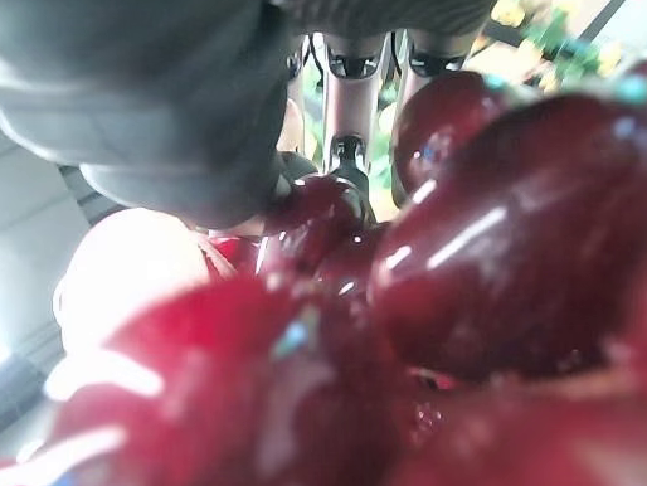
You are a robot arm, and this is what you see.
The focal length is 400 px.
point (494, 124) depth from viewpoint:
6.9 cm
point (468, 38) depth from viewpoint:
9.6 cm
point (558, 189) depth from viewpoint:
5.9 cm
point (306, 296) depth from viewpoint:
7.4 cm
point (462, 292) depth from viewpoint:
6.4 cm
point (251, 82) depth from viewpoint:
6.4 cm
